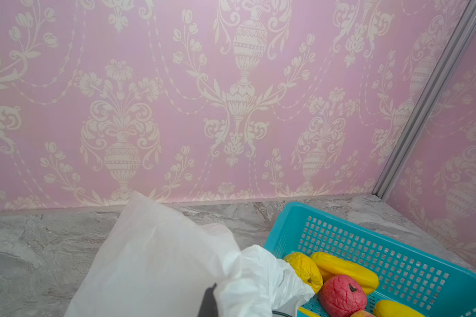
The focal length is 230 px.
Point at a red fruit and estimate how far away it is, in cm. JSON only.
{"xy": [343, 298], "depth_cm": 40.8}
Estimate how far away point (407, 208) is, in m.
0.82
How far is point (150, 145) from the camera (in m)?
0.58
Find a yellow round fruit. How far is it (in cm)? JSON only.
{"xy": [306, 269], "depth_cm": 43.5}
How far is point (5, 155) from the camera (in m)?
0.51
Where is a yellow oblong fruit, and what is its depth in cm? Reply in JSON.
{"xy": [338, 266], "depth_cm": 47.6}
